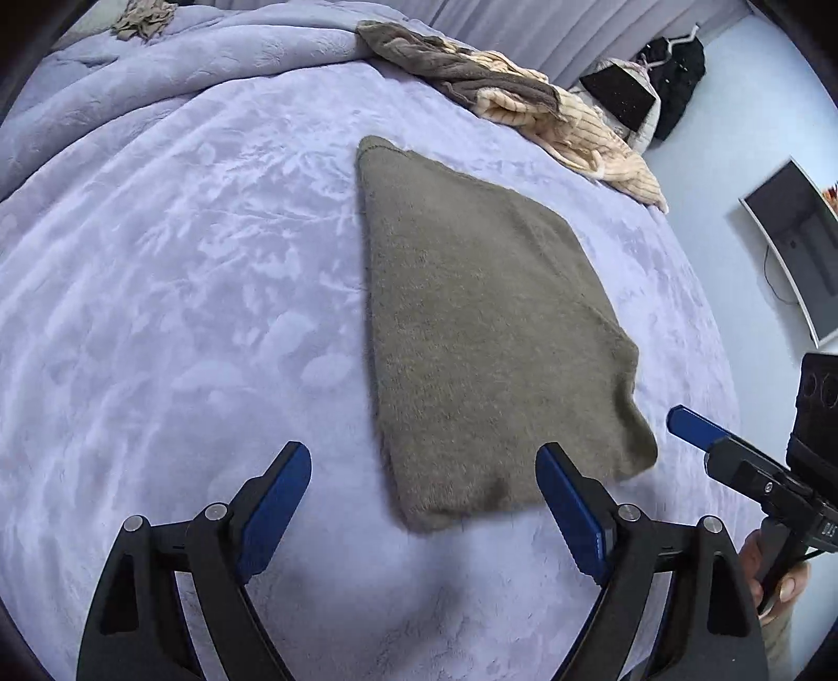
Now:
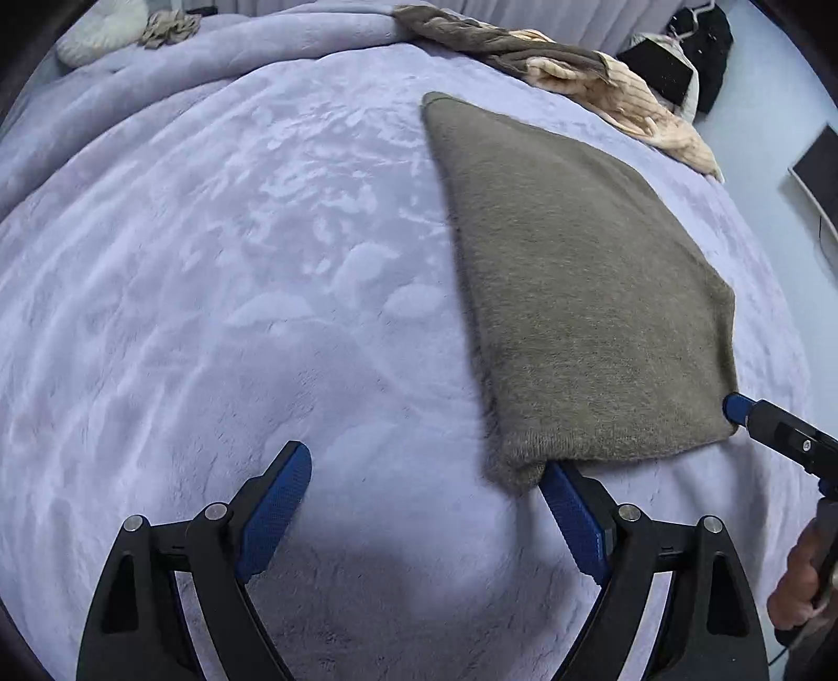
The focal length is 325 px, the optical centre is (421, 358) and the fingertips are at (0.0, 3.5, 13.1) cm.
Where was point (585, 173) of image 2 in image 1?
[503, 234]
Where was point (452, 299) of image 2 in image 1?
[358, 369]
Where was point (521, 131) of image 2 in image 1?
[453, 181]
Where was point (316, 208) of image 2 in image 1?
[247, 273]
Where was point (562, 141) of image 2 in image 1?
[493, 192]
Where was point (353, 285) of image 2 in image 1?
[276, 356]
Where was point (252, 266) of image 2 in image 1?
[192, 332]
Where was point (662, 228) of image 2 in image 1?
[574, 290]
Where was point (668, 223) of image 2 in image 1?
[584, 281]
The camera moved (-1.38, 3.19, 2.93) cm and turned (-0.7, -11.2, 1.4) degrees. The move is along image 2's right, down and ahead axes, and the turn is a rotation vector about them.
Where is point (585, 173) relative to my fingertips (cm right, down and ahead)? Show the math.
Same point in image 1: (503, 234)
Lens distortion: too large to triangulate
Depth by eye ≈ 17.9 cm
Right of the camera ≈ 11.6 cm
Down from the camera ≈ -13.0 cm
From the fingertips = (right, down, depth) − fingertips = (11.6, -13.0, 17.9) − (0.0, 3.5, 13.1) = (11.6, -16.5, 4.8) cm
Is that point where the fingertips would close? no
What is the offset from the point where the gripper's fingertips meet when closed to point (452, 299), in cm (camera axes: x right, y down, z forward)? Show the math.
Same point in image 1: (358, 369)
Lens distortion: small
Without the rotation = (358, 369) rotated by (0.7, 11.2, -1.4) degrees = (423, 366)
Disparity in y = 366 − 299 = 67 px
Pixels from centre = 366 − 358 = 8 px
Depth = (focal length × move down − pixels from centre × move ahead) ÷ disparity = (325 × 3.19 − 8 × 2.93) ÷ 67 = (1036.75 − 23.44) ÷ 67 = 1013.31 ÷ 67 = 15.1 cm
Right of the camera = (x − centre x) × depth ÷ focal length = (452 − 421) × 15.1 ÷ 325 = 1.4 cm
Down from the camera = (y − centre y) × depth ÷ focal length = (299 − 358) × 15.1 ÷ 325 = -2.7 cm
From the fingertips = (right, down, depth) − fingertips = (1.4, -2.7, 15.1) − (0.0, 3.5, 13.1) = (1.4, -6.2, 2.0) cm
Is that point where the fingertips would close? no
